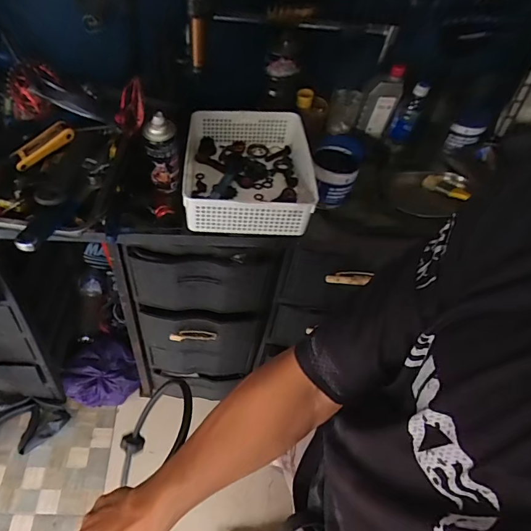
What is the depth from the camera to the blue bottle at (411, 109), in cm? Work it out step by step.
Edge pixels: (423, 81), (392, 143)
True size parallel to the image plane: about 15.9 cm
Apparent size = sqrt((423 - 392)^2 + (143 - 81)^2) = 69 px
Focal length: about 410 px
Depth = focal length * true size / apparent size = 410 * 15.9 / 69 = 94.5 cm
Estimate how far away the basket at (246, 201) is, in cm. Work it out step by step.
Edge pixels: (182, 181), (316, 181)
True size parallel to the image plane: about 28.2 cm
Apparent size = 316 - 182 = 134 px
Depth = focal length * true size / apparent size = 410 * 28.2 / 134 = 86.3 cm
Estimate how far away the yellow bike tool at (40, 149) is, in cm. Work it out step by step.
Edge pixels: (15, 167), (74, 130)
True size parallel to the image plane: about 13.6 cm
Apparent size = sqrt((74 - 15)^2 + (167 - 130)^2) = 70 px
Depth = focal length * true size / apparent size = 410 * 13.6 / 70 = 79.7 cm
